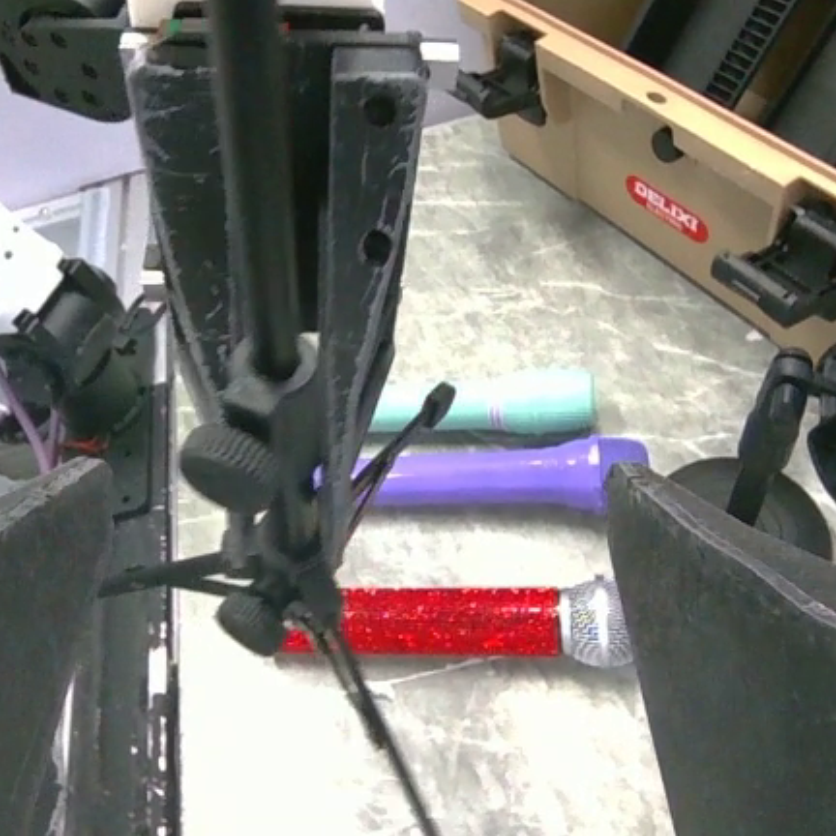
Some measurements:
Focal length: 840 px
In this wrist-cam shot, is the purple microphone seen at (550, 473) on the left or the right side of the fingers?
right

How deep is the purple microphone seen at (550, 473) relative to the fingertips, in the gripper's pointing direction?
209 mm

